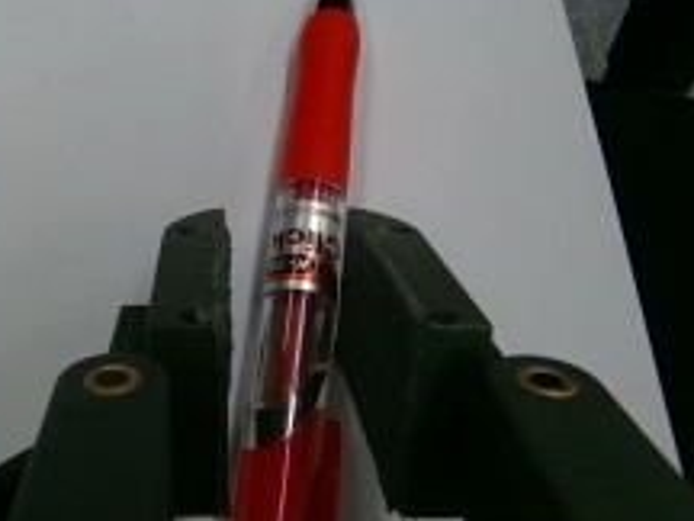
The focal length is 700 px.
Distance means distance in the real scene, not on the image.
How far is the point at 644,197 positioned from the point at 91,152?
21.8 centimetres

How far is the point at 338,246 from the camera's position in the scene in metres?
0.103

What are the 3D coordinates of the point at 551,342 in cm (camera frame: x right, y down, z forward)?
(3.3, 1.3, 12.3)

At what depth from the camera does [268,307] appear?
9.7 centimetres

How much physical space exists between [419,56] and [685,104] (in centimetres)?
21.2

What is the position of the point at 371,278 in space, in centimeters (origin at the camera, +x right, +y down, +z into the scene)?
(0.3, 0.2, 8.7)

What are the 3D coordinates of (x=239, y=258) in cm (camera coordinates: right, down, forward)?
(-1.9, 0.0, 11.8)

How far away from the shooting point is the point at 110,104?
0.414 feet

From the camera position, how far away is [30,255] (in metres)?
0.111

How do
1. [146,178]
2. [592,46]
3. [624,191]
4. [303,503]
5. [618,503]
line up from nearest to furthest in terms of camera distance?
[618,503] → [303,503] → [146,178] → [624,191] → [592,46]

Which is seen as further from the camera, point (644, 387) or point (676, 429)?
point (676, 429)

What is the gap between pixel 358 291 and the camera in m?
0.090

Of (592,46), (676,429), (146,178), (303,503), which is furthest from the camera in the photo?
(592,46)

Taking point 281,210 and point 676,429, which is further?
point 676,429

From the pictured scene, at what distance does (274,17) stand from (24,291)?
0.075 meters

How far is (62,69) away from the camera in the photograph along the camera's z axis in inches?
5.01

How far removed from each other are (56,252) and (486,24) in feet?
0.327

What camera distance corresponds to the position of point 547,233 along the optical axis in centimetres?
13.2

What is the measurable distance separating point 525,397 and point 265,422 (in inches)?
1.68

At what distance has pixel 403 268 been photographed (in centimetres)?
8.3

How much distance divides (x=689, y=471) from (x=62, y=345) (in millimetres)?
201

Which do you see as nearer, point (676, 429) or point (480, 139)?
point (480, 139)

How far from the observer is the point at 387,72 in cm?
14.1
